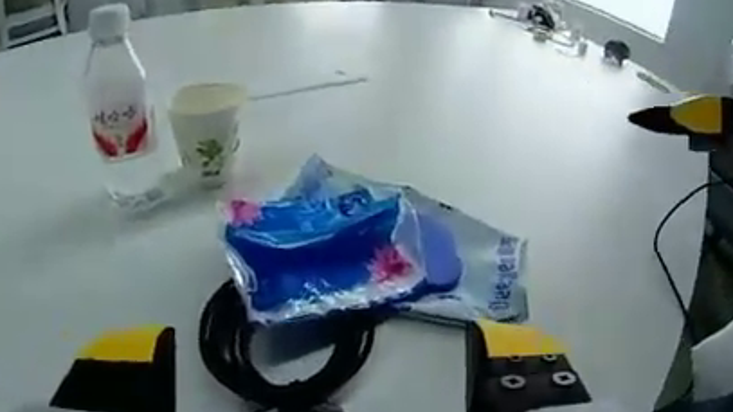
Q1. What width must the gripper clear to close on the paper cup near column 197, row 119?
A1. Roughly 5.9 centimetres.

